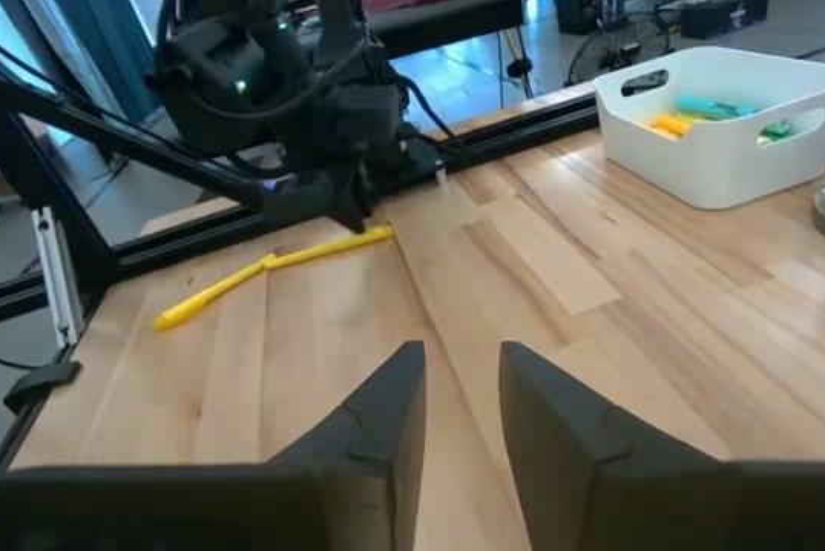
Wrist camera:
Would the gripper still be short of the yellow marker at x=183, y=312 after advancing 40 cm in the direction it points? Return a boolean.
false
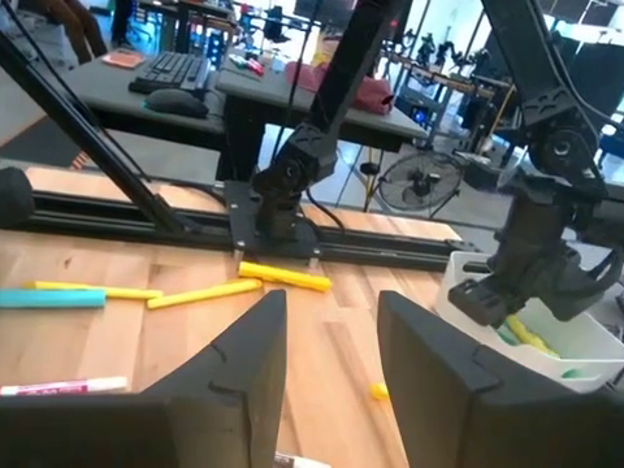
Would the gripper still be short of the pink marker at x=108, y=384 after advancing 9.8 cm in the direction it points? Return a boolean.
true
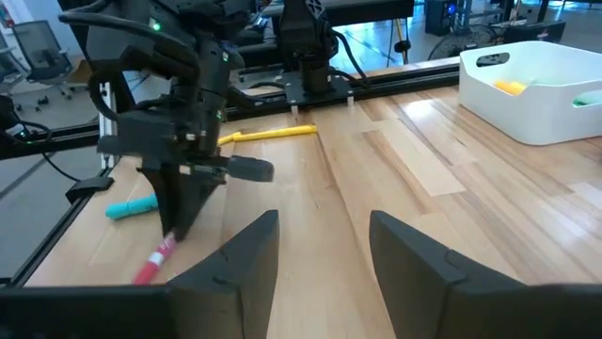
Would the gripper still be short of the pink marker at x=162, y=254 after advancing 7 cm in the direction it points? Return a boolean.
true
